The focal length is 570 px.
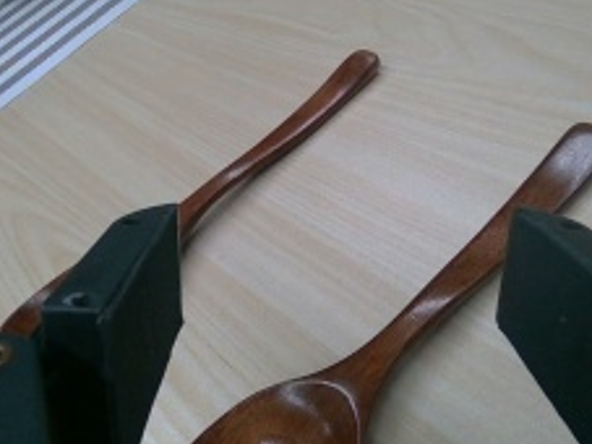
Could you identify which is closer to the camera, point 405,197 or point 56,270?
point 405,197

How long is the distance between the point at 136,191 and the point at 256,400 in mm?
119

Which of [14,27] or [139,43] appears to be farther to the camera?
[14,27]

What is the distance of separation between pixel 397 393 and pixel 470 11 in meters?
0.17

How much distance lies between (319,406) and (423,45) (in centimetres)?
16.3

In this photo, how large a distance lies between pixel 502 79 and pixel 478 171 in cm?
4.6

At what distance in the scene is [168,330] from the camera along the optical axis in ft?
0.31

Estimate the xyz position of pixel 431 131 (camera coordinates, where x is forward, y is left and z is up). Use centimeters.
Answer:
(21.1, -5.0, 3.4)

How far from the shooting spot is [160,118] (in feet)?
0.88

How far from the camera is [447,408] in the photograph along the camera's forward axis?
150 mm

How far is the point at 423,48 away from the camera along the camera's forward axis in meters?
0.24

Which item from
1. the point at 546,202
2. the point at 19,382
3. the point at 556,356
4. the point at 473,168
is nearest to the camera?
the point at 19,382

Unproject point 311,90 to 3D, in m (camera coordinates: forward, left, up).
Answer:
(0.247, -0.007, 0.058)

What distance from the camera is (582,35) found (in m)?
0.22

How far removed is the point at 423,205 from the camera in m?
0.19

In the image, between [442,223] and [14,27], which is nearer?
[442,223]

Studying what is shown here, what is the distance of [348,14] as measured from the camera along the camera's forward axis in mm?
273

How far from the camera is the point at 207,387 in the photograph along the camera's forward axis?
0.572 ft

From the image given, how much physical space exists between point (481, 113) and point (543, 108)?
0.070 feet

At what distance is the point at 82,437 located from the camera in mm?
73

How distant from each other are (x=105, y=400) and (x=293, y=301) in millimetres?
115

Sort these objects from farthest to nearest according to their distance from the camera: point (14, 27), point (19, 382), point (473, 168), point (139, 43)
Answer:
point (14, 27) > point (139, 43) > point (473, 168) > point (19, 382)

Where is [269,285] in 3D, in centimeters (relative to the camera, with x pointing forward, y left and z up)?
(19.1, 0.9, -2.1)
